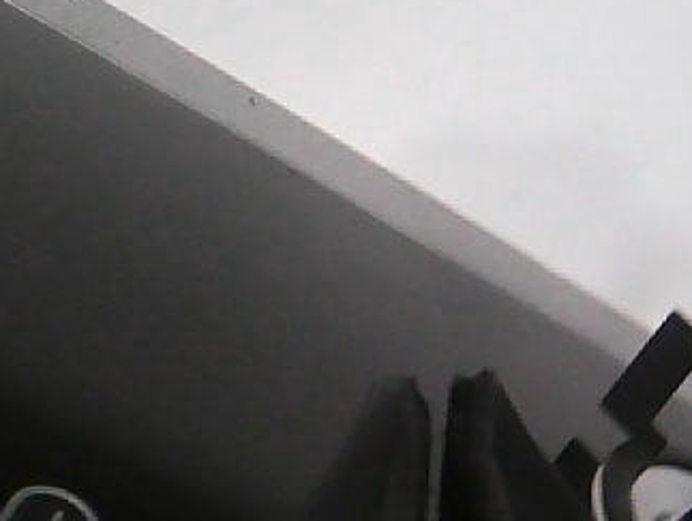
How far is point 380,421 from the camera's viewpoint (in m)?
0.102

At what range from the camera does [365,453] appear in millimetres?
95

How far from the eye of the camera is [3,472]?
246 millimetres

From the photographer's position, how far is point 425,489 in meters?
0.091

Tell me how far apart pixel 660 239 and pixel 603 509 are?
0.269m

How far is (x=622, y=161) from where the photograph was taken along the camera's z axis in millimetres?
584

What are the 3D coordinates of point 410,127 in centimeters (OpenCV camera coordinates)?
(3.5, -7.3, 57.8)

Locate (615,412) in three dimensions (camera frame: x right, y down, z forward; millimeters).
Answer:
(109, 61, 426)

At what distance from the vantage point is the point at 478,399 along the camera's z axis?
10.6 centimetres

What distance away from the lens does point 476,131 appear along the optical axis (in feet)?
1.898

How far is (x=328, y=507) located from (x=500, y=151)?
0.510 metres

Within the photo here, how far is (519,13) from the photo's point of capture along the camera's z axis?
0.550 m

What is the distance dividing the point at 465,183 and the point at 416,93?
6.0 centimetres

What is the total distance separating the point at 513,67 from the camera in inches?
22.14

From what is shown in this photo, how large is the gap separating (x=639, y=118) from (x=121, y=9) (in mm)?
286

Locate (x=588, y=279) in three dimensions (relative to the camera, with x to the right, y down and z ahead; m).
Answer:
(0.142, 0.012, 0.614)

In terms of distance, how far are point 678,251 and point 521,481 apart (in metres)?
0.547
